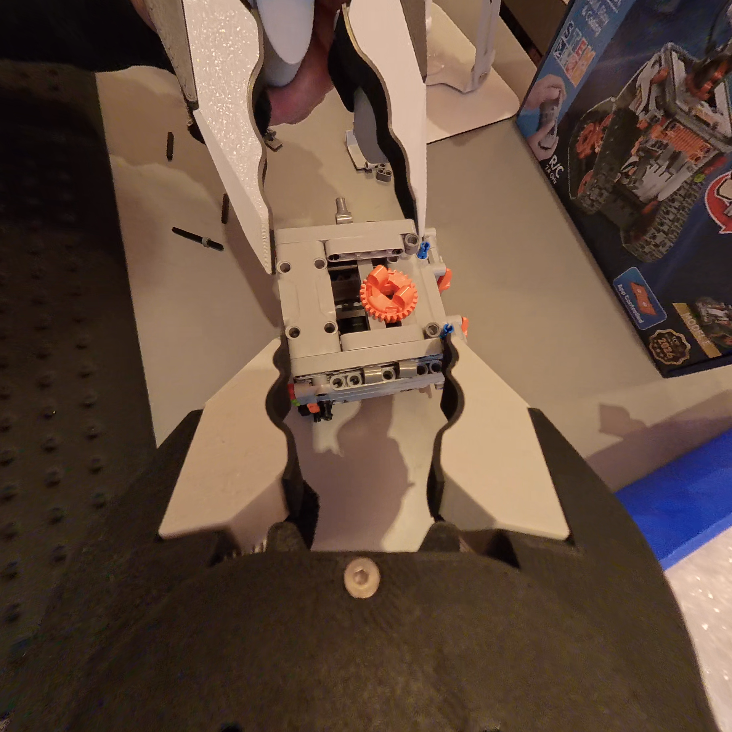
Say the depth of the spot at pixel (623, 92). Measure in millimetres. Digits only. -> 239
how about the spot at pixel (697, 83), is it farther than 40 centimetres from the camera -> Nope
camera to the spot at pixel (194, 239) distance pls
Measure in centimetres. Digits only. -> 26.6
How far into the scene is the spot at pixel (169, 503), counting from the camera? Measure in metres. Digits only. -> 0.064
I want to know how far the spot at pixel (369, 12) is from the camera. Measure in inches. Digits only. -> 4.9
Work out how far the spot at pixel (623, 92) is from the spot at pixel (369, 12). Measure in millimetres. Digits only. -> 240
